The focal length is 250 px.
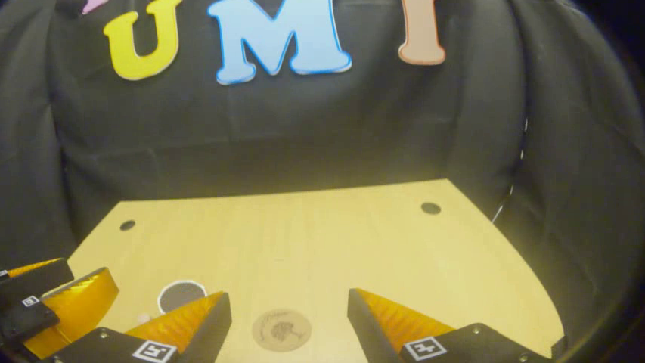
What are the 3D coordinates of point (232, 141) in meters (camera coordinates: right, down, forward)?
(-0.232, -0.121, 0.592)

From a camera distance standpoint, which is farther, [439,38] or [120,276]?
[439,38]

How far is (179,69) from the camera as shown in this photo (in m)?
0.470

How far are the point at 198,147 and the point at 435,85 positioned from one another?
2.275ft

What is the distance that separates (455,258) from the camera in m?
0.416

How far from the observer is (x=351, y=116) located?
23.86 inches

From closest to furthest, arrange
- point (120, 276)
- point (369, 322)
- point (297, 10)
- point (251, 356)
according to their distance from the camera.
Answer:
point (369, 322)
point (251, 356)
point (120, 276)
point (297, 10)

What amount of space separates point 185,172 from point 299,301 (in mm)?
514

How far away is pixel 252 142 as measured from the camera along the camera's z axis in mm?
602

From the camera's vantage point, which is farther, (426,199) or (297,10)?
(426,199)

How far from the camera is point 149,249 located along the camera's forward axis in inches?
17.06

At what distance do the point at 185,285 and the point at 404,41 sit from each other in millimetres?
745

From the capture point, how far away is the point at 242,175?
64.9cm

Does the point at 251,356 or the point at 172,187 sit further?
the point at 172,187

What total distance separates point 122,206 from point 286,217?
1.935 ft

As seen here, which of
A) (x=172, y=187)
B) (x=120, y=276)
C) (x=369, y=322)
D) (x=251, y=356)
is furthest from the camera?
(x=172, y=187)

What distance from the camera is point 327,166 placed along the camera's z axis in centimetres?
67.3

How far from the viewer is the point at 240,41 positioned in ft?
1.504

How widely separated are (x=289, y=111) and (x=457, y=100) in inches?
20.17

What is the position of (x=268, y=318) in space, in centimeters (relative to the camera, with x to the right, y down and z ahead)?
(-7.4, 23.7, 30.7)

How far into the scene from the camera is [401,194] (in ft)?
2.198

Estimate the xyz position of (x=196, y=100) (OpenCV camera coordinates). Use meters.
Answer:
(-0.309, -0.234, 0.521)

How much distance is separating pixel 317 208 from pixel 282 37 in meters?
0.487
